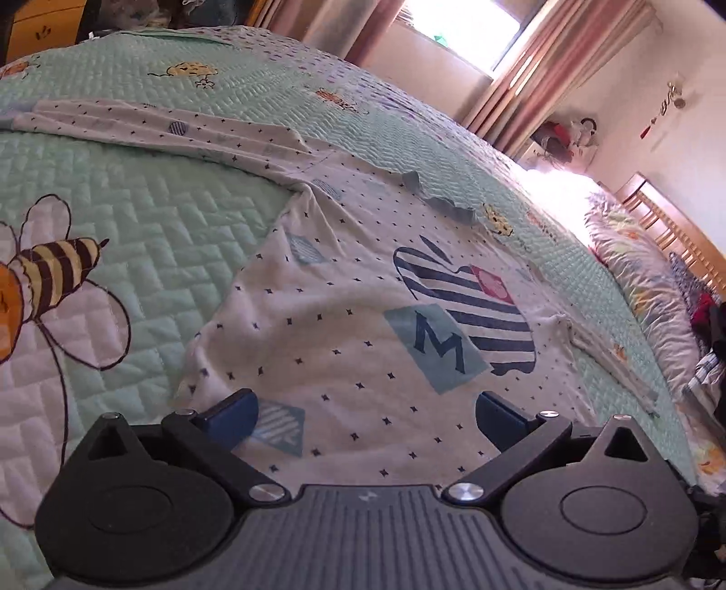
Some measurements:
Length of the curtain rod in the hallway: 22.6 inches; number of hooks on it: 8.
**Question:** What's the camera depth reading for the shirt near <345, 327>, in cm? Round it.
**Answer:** 20 centimetres

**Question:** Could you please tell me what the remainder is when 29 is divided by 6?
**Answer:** Five

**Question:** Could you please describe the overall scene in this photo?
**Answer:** A pale, patterned shirt is spread out on a light green quilted bed cover decorated with cartoon bees and flowers. Black gripper fingers are visible at the bottom of the view. In the background there are pinkish curtains by a bright window and some wooden furniture.

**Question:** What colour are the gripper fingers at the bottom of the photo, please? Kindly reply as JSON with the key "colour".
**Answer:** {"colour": "black"}

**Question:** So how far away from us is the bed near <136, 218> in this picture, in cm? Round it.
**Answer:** 18 centimetres

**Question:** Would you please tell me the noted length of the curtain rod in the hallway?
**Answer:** The curtain rod in the hallway is noted as 22.6 inches long.

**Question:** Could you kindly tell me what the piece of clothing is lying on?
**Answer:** A quilted bed cover

